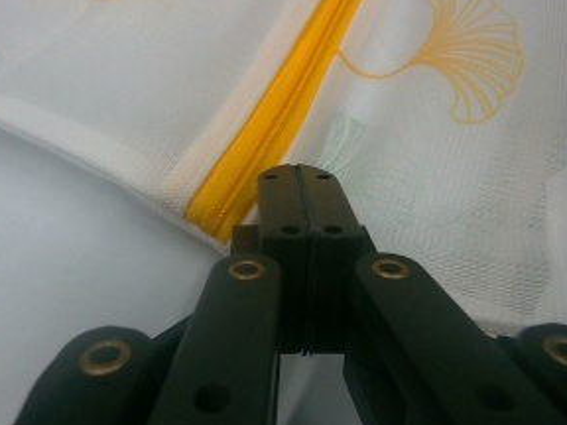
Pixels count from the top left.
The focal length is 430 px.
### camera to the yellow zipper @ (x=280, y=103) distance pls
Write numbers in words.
Twelve centimetres.

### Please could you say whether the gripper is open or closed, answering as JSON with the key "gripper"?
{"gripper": "closed"}

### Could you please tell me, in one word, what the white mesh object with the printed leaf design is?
Bag

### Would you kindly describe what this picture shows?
A dark robotic gripper is positioned over white mesh fabric with a yellow strip and an orange ginkgo leaf print, resting on a pale surface.

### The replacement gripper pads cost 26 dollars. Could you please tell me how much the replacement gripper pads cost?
The replacement gripper pads cost 26 dollars.

